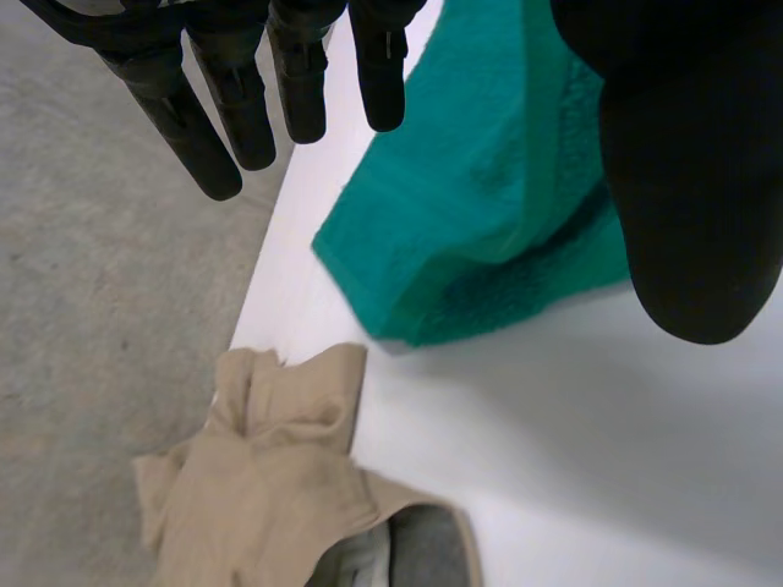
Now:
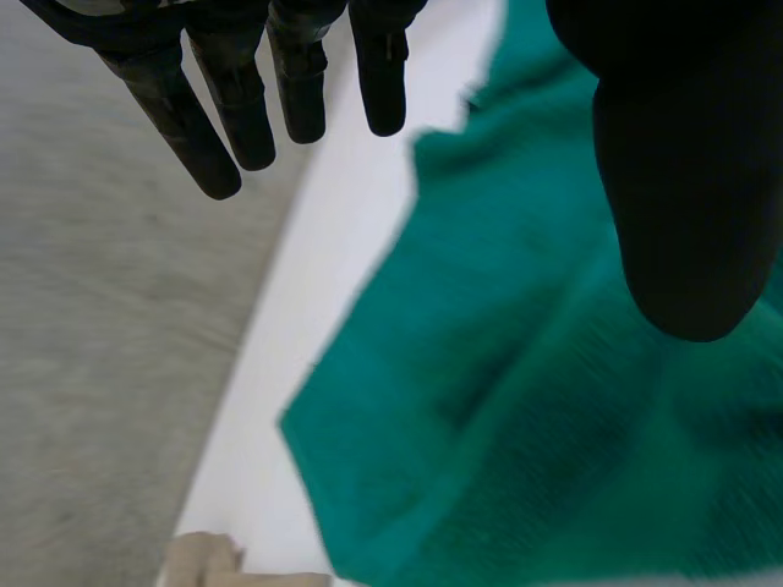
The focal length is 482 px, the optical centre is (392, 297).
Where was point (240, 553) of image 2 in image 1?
[282, 363]
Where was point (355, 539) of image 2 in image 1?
[387, 306]
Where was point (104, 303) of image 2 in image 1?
[140, 153]
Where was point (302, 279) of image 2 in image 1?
[330, 124]
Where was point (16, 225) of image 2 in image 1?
[47, 70]
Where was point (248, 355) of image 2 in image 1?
[281, 207]
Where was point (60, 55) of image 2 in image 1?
out of view
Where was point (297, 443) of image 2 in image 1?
[331, 252]
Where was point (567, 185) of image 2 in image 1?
out of view
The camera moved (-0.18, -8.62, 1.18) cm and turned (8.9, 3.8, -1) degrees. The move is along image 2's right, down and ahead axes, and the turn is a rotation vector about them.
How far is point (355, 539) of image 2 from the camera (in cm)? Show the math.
Same point in image 1: (387, 306)
Lens distortion: small
Without the rotation = (387, 306) rotated by (-8.9, -3.8, 1) degrees = (354, 382)
Parallax in y = 382 - 539 = -157 px
Pixels from centre = 382 - 297 = 85 px
Depth = (focal length * move down - pixels from centre * move ahead) / parallax = (482 * (-8.62) - 85 * 1.18) / (-157) = (-4154.84 - 100.3) / (-157) = -4255.14 / (-157) = 27.1 cm
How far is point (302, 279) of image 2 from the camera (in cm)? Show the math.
Same point in image 1: (330, 124)
Lens distortion: small
Without the rotation = (330, 124) rotated by (-8.9, -3.8, 1) degrees = (303, 202)
Parallax in y = 202 - 279 = -77 px
Pixels from centre = 202 - 297 = -95 px
Depth = (focal length * move down - pixels from centre * move ahead) / parallax = (482 * (-8.62) - (-95) * 1.18) / (-77) = (-4154.84 - (-112.1)) / (-77) = -4042.74 / (-77) = 52.5 cm
